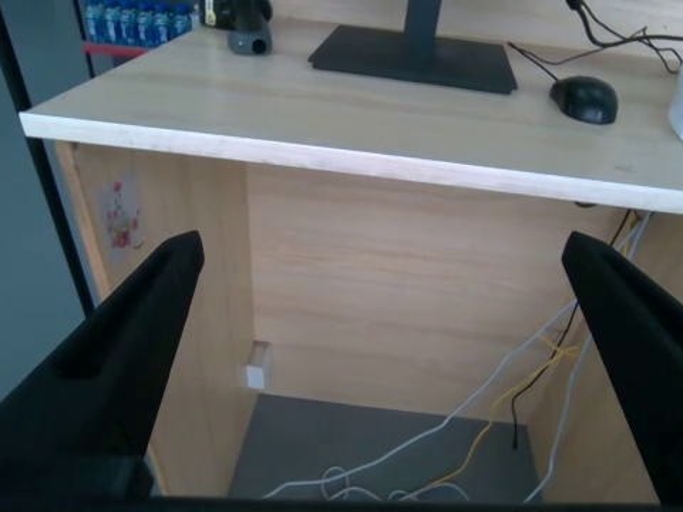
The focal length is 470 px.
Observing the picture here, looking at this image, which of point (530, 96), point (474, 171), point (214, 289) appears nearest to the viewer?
point (474, 171)

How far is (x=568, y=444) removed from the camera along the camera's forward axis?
3.297ft

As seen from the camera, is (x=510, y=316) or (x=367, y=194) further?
(x=510, y=316)

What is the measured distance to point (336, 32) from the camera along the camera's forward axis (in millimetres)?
610

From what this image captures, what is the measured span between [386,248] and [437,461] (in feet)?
1.91

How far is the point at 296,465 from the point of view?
3.694 ft

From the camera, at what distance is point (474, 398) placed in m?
1.18

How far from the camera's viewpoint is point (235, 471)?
1112 millimetres

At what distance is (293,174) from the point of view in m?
0.87

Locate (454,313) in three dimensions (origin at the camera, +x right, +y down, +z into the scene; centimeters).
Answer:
(25.3, 13.0, 103.3)

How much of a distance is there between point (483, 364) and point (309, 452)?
0.48 metres

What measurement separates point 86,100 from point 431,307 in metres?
0.81

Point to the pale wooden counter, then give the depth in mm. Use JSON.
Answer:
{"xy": [253, 105], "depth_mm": 398}

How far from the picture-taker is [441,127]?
398 millimetres

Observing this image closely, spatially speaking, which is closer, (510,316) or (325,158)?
(325,158)

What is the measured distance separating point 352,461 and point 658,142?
98.2cm

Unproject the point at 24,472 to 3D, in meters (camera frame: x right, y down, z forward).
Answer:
(-0.043, 0.030, 0.063)

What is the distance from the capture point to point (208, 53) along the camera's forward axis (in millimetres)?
518
